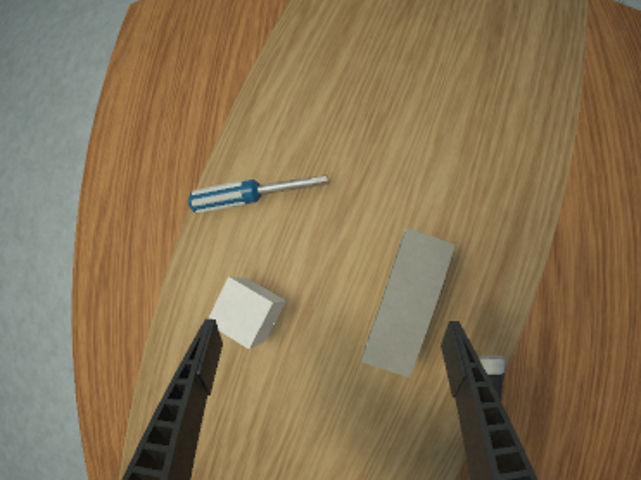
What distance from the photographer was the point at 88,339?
0.265 meters

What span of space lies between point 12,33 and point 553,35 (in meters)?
2.578

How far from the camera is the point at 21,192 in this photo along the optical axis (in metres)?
1.187

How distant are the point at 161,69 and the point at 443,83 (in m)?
0.235

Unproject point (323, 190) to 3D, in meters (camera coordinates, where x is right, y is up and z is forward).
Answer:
(0.002, 0.033, 0.246)

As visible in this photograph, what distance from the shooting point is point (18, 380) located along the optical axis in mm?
1091

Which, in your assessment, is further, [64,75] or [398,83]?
[64,75]

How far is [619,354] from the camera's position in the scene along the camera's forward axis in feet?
0.646

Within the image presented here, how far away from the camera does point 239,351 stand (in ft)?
0.792

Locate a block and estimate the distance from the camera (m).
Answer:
(408, 303), 0.186 m

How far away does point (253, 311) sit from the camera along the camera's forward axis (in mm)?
211

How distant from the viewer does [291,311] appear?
0.785 ft

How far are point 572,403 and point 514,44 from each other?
0.908 feet

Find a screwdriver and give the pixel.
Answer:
(244,192)

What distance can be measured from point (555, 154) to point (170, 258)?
11.50 inches

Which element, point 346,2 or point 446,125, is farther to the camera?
point 346,2

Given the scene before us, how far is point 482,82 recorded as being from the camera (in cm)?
23.9

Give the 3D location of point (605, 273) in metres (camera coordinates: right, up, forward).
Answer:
(0.203, -0.018, 0.207)

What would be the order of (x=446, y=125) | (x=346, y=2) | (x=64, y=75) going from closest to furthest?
1. (x=446, y=125)
2. (x=346, y=2)
3. (x=64, y=75)
